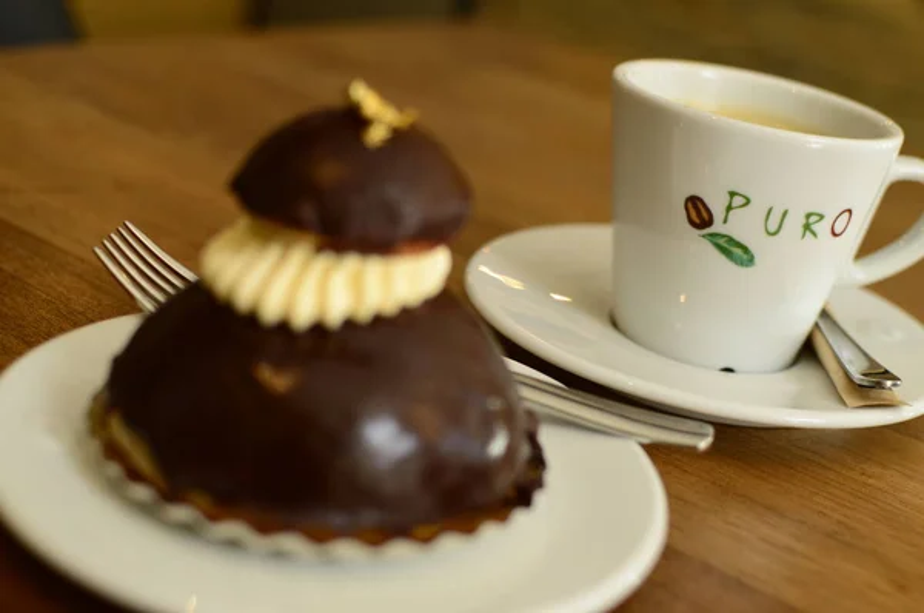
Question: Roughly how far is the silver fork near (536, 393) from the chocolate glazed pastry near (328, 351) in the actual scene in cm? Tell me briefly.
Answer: Straight-line distance, the silver fork near (536, 393) to the chocolate glazed pastry near (328, 351): 7.5 cm.

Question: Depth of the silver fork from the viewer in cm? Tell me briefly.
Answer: In this image, the depth of the silver fork is roughly 36.5 cm.

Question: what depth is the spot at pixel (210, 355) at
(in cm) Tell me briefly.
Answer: The estimated depth of the spot at pixel (210, 355) from the camera is 30.5 cm.

